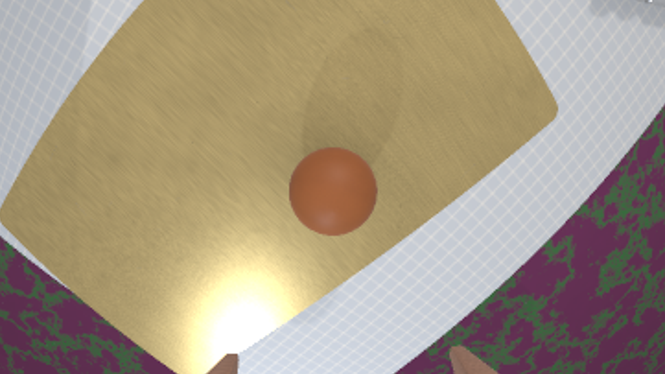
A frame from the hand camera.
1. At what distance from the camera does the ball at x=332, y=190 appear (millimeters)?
231
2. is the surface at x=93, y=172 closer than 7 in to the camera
No.
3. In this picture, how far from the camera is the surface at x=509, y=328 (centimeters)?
118.5
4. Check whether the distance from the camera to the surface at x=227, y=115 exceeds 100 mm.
Yes.
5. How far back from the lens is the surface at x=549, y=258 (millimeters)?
1086
